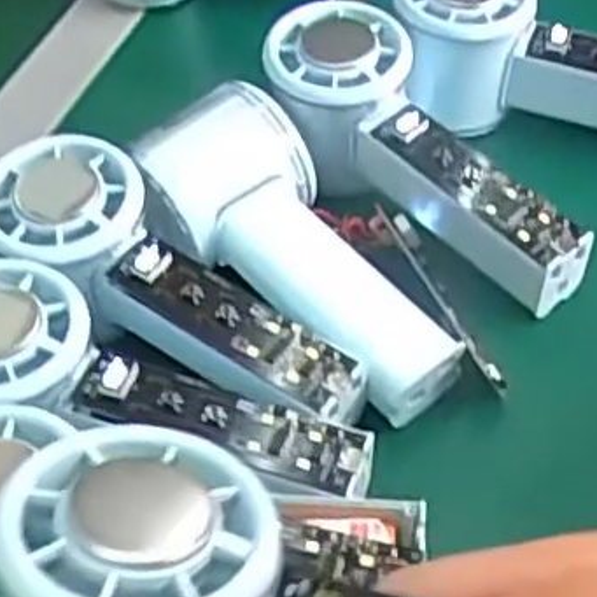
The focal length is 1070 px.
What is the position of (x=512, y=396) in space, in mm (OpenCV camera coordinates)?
(75, 35, 373)

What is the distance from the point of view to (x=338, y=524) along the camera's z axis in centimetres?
31.5

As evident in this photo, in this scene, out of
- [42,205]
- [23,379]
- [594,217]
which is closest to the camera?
[23,379]

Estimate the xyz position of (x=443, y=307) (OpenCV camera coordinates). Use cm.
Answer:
(5.2, 0.3, 38.3)

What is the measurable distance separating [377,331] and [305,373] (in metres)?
0.039

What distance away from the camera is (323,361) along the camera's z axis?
0.354 meters

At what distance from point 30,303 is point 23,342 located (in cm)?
1.4

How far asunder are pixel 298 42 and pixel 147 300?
0.124 m

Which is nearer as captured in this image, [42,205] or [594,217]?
[42,205]

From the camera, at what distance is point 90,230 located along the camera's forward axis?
37.2cm

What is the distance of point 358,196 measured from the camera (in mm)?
445

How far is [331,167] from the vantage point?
43.4 centimetres

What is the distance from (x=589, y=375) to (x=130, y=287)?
0.167 m

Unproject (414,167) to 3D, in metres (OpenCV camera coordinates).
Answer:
(0.044, -0.050, 0.408)

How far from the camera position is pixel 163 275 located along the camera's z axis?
1.225 feet

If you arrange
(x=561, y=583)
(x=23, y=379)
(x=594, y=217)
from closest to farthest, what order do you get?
(x=561, y=583) < (x=23, y=379) < (x=594, y=217)

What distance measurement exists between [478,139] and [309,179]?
0.098 m

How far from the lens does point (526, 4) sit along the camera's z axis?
436 millimetres

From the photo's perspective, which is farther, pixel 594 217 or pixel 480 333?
pixel 594 217

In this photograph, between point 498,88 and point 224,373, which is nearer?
point 224,373

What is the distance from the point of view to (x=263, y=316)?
0.363 metres

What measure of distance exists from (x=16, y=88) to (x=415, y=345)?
0.313 m

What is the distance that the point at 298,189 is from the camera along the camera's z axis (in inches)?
16.15
